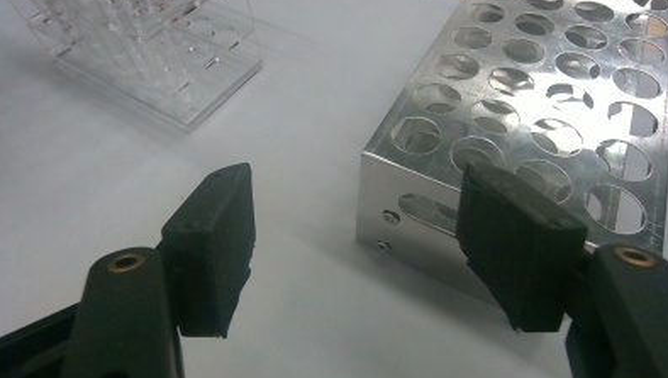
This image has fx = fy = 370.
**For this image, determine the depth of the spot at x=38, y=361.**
Its depth is about 6.0 centimeters.

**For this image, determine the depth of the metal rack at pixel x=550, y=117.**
Somewhere near 14.6 centimeters.

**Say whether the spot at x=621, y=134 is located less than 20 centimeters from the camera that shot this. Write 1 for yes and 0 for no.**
1

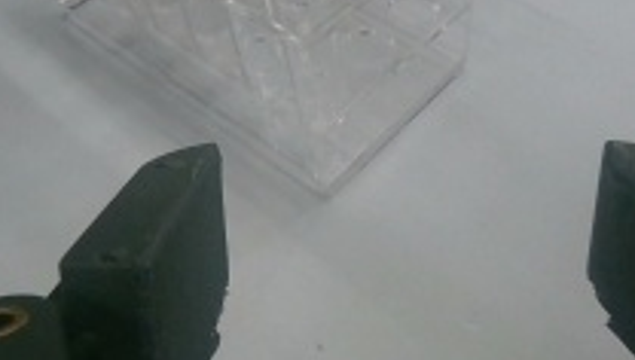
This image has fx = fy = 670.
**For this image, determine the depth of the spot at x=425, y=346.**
Its depth is about 19.2 centimeters.

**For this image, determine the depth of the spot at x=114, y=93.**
Somewhere near 26.3 centimeters.

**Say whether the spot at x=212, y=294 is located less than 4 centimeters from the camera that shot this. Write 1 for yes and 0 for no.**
0

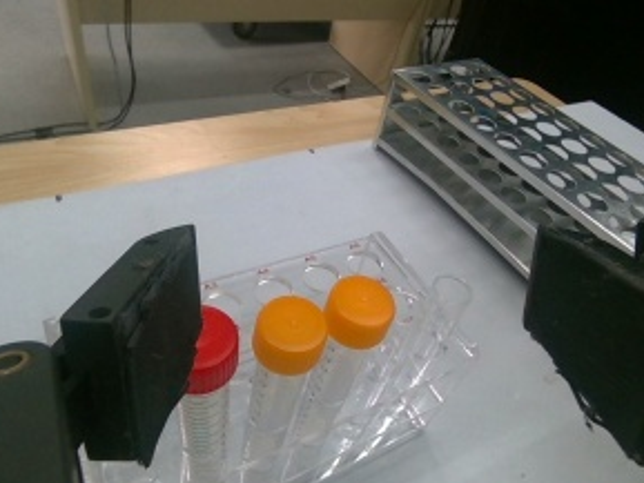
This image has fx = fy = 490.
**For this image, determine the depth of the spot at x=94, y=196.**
Its depth is about 33.2 centimeters.

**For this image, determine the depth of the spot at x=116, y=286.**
Somewhere near 7.3 centimeters.

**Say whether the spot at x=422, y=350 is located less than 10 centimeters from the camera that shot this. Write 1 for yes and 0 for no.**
0

